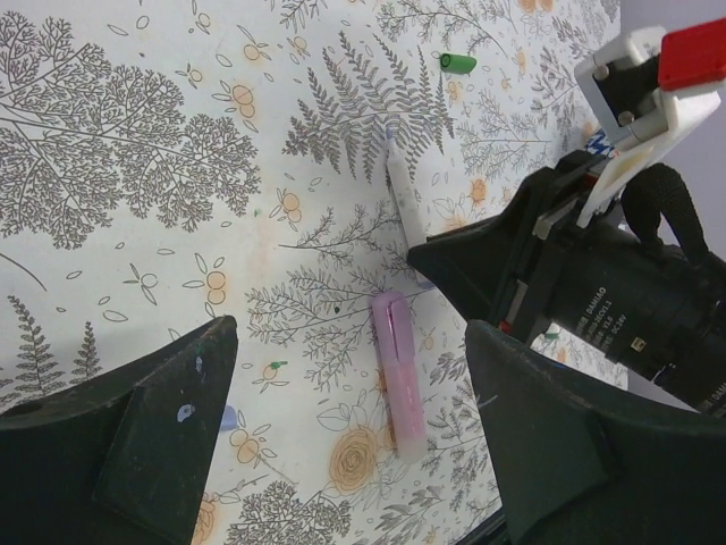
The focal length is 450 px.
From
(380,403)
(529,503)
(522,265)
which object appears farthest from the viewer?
(380,403)

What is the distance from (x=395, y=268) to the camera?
11.91 inches

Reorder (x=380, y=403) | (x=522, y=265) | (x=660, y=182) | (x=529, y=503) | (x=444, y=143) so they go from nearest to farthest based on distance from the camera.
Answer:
(x=529, y=503) → (x=660, y=182) → (x=522, y=265) → (x=380, y=403) → (x=444, y=143)

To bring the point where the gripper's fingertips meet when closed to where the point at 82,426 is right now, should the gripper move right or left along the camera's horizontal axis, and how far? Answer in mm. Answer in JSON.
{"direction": "left", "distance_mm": 40}

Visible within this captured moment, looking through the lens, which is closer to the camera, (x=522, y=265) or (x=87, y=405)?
(x=87, y=405)

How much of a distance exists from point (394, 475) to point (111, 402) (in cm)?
26.3

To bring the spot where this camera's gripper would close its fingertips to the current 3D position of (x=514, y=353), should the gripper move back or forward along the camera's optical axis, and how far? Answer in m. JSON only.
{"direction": "back", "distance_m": 0.040}

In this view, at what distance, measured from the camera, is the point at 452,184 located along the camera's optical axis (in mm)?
341

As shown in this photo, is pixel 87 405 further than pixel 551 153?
No

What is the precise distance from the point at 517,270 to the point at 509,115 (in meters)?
0.23

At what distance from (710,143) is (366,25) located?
20.06 inches

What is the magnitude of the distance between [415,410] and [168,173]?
0.21 metres

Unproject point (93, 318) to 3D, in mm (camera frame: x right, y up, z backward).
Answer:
(-109, -18, -185)

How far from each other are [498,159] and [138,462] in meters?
0.37

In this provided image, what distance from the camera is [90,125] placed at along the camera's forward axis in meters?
0.18

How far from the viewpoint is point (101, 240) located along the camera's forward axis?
187 millimetres

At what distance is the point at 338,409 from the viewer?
0.27 m

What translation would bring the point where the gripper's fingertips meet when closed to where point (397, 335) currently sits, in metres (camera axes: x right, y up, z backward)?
(0.029, -0.019, -0.131)

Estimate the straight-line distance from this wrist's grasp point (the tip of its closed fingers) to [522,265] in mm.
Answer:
109

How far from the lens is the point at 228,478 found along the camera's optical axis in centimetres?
22.5

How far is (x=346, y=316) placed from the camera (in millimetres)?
275

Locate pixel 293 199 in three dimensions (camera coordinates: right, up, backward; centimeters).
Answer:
(-3.4, 4.3, -24.9)

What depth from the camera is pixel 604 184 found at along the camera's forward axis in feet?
0.59

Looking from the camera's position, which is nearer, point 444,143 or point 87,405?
point 87,405

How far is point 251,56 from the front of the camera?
0.756ft

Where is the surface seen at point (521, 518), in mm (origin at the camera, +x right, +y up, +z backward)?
(39, -56, -102)

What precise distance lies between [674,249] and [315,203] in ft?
0.59
